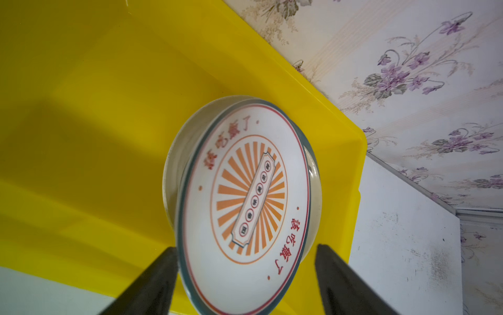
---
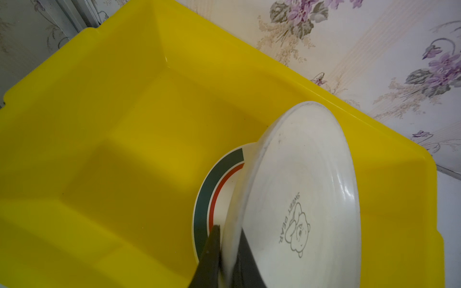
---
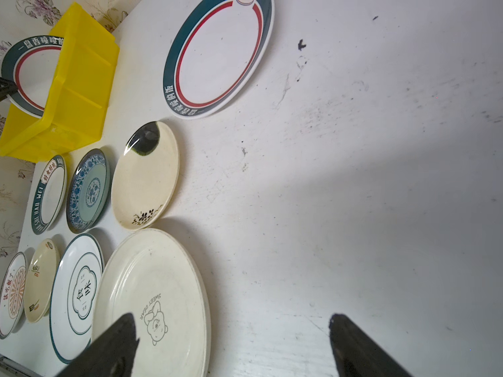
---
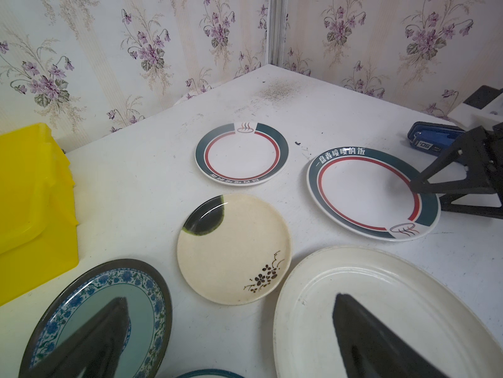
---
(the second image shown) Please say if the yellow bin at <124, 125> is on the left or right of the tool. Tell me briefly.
Confirmed: left.

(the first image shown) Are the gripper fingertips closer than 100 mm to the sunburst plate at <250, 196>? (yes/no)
yes

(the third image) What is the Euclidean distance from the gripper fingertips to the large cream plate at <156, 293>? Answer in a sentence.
The fingertips are 213 mm from the large cream plate at <156, 293>.

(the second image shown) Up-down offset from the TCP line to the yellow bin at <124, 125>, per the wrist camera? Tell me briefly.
Roughly 9 mm up.

